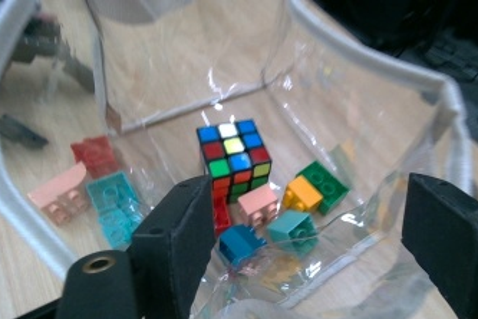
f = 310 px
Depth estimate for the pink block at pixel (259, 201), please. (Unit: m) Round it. ~0.28m
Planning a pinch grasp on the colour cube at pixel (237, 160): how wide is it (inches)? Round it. ~2in
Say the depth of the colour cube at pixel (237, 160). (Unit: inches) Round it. ~11in
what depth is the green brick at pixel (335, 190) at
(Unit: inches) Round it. ~12in
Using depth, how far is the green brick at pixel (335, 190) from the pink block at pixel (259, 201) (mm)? ~84mm
